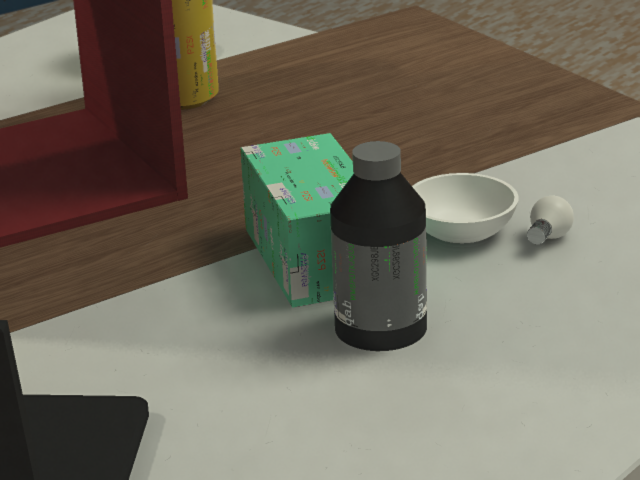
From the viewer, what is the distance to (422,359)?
3.520 feet

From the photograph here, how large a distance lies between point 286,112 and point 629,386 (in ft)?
1.617

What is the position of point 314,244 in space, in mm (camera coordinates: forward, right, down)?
(1119, -4, 3)

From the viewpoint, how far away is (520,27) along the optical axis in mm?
3985

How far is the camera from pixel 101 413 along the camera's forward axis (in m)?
1.010

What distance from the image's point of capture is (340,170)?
46.00 inches

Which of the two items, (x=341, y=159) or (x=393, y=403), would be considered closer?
(x=393, y=403)

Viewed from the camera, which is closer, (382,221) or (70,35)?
(382,221)

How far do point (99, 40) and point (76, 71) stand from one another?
184 mm

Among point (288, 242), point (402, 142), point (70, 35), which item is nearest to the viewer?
point (288, 242)

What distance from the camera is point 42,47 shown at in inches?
62.71

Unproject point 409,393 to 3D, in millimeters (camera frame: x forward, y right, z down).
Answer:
(1038, 55, 94)

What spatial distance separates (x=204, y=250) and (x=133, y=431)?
0.248 metres

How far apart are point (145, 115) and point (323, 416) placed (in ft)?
1.229

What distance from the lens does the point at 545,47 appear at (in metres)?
3.864

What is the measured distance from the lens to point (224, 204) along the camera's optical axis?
4.198 feet

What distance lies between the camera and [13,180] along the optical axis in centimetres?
131.2
